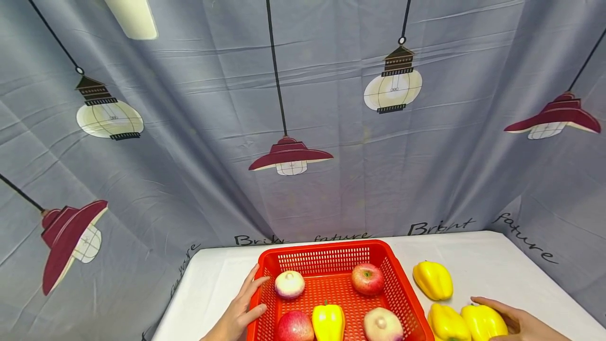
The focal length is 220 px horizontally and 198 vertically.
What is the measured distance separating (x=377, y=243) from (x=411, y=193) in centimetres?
18.5

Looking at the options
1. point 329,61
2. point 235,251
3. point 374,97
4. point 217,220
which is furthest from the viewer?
point 235,251

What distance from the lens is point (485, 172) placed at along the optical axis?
58.3 centimetres

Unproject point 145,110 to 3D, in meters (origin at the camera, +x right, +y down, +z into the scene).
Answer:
(-0.297, -0.130, 0.433)

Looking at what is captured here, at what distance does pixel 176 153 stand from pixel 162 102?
116 mm

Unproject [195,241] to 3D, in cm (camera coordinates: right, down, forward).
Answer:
(-33.5, 25.6, 72.7)

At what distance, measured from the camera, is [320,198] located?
2.043ft

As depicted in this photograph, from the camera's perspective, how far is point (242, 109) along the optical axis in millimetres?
462

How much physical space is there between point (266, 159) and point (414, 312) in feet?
1.538

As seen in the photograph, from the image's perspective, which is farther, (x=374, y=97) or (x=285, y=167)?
(x=285, y=167)

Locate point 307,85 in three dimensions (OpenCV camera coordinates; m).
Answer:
(0.020, -0.190, 0.446)

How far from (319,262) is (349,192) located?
0.243m

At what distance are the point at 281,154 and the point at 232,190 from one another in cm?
19.0

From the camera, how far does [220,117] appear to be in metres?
0.463

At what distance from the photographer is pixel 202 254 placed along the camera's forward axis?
0.751m

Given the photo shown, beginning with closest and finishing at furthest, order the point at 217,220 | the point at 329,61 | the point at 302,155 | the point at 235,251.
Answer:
the point at 329,61 → the point at 302,155 → the point at 217,220 → the point at 235,251

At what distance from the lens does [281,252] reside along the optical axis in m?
0.614

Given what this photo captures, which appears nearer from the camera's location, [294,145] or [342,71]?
[342,71]

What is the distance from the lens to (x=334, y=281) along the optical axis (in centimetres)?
61.3

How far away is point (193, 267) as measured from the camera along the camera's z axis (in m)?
0.702

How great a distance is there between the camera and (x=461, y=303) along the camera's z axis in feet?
1.789

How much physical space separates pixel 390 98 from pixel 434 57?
0.109 metres
